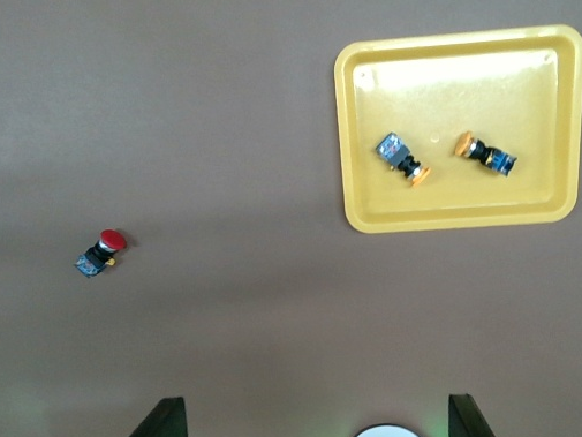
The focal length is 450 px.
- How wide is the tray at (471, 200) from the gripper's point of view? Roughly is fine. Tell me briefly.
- The tray at (471, 200): about 334 millimeters.
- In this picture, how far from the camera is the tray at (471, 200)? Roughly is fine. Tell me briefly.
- Estimated at 663 millimeters.
